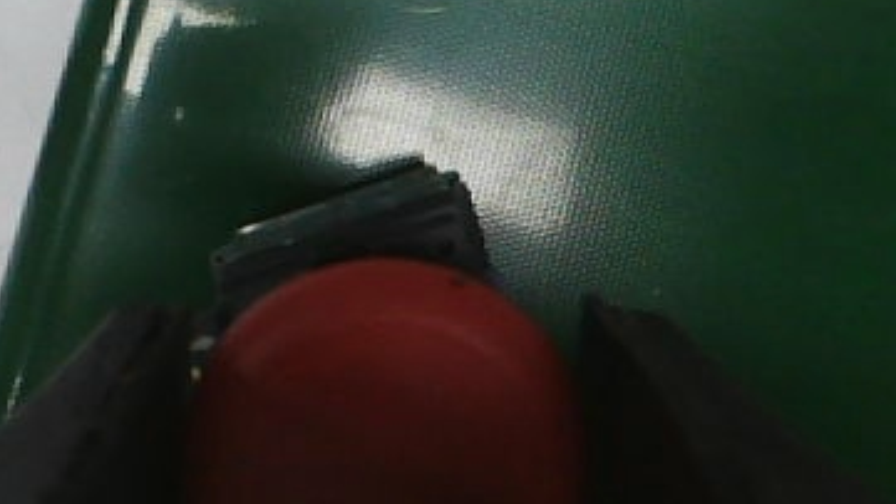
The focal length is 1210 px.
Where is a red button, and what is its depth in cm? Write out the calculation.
Location: (388, 440)
Edges: (192, 465), (579, 465)
Apparent size = 579 - 192 = 387 px
Physical size: about 3.7 cm
Depth = focal length * physical size / apparent size = 1210 * 3.7 / 387 = 11.6 cm
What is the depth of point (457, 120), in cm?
19.1
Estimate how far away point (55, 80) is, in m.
0.257
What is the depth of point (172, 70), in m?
0.188
